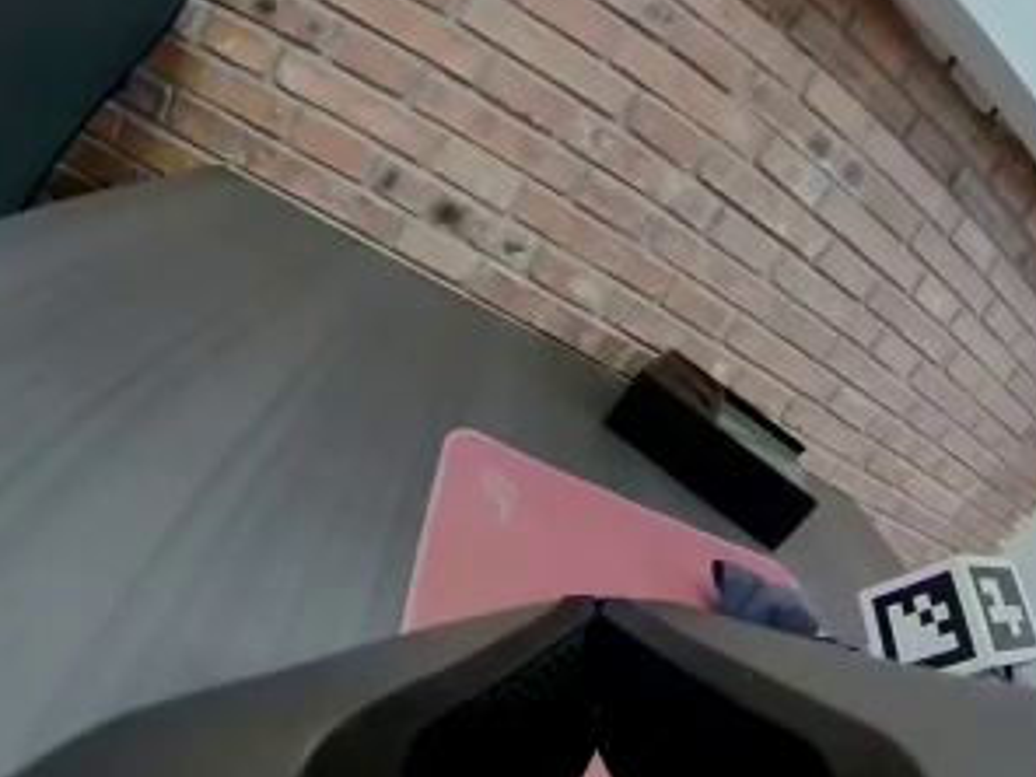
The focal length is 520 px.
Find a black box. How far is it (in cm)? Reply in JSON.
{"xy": [680, 418], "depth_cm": 57.5}
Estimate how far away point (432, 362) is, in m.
0.50
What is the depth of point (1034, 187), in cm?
73.5
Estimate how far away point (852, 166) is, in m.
0.69
